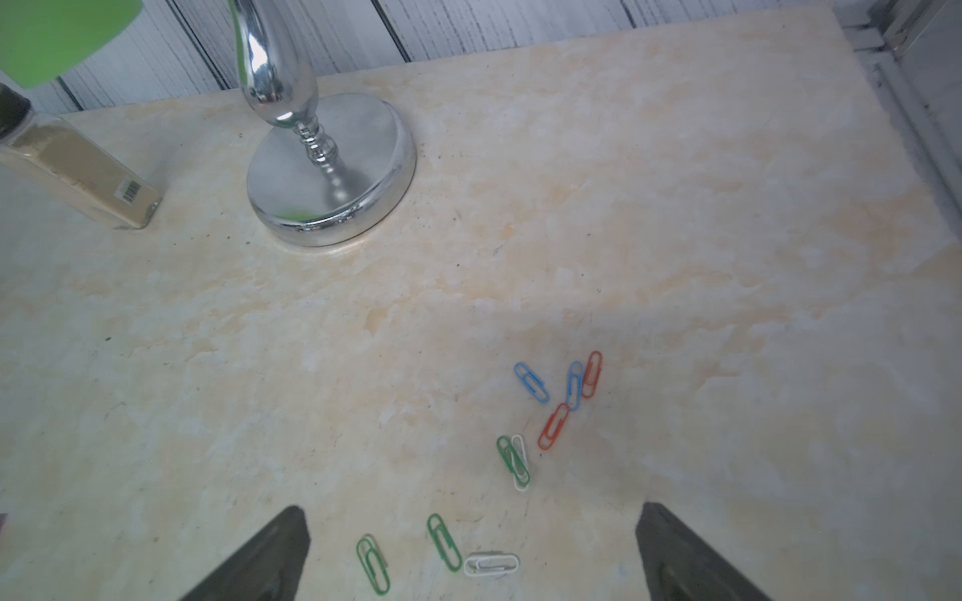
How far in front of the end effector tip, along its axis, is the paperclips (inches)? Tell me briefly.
Around 2.8 inches to go.
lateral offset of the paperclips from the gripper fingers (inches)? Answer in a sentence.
My estimate is 0.8 inches right.
